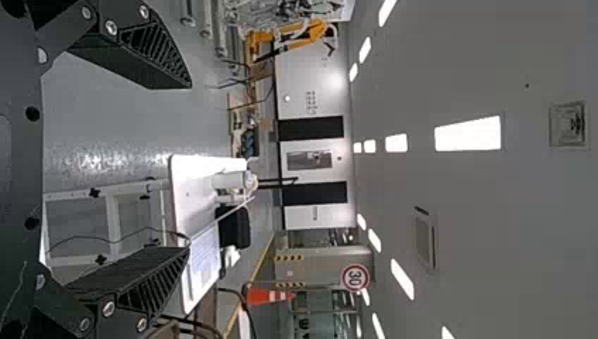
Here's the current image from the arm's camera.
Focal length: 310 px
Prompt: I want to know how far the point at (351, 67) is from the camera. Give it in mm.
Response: 7415 mm

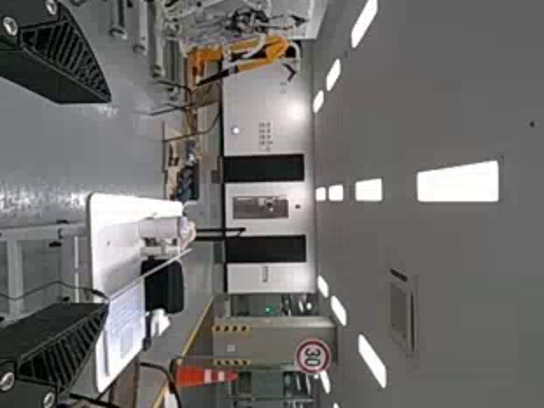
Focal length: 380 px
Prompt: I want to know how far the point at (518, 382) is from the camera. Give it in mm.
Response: 2370 mm

